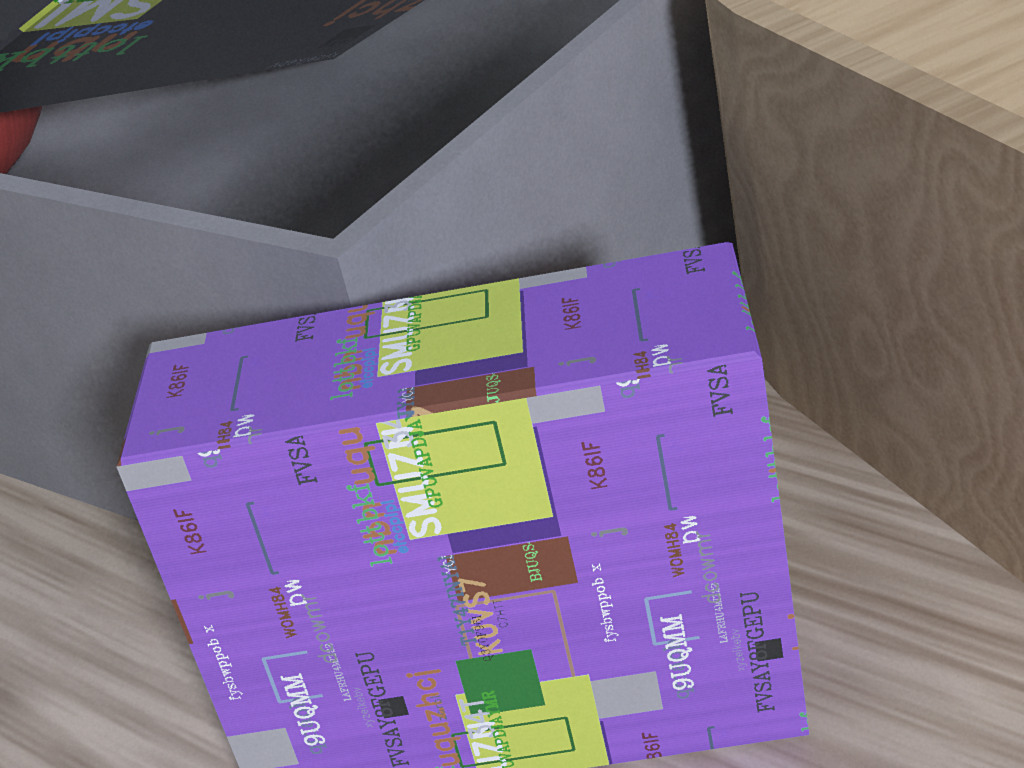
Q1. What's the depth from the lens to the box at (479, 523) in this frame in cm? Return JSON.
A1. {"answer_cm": 23.2}

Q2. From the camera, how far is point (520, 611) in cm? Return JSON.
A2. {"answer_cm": 24.2}

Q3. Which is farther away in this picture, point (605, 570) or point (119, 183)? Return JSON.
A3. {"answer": "point (119, 183)"}

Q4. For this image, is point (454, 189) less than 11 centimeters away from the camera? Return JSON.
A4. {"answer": false}

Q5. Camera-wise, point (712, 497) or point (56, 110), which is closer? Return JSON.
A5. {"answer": "point (712, 497)"}

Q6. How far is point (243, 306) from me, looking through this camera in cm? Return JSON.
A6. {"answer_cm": 27.2}

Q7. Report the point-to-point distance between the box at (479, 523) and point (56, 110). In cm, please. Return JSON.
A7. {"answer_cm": 31.5}

